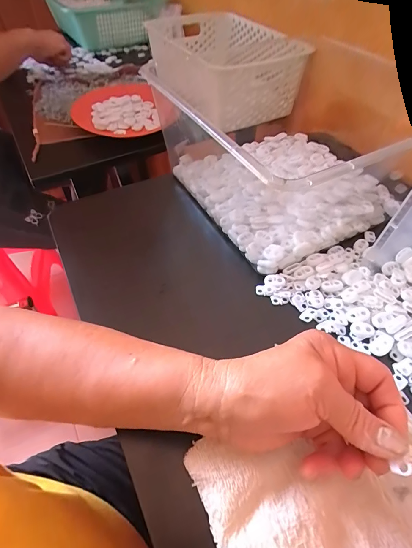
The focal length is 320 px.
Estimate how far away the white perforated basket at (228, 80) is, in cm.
64.0
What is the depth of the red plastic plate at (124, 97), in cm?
60.0
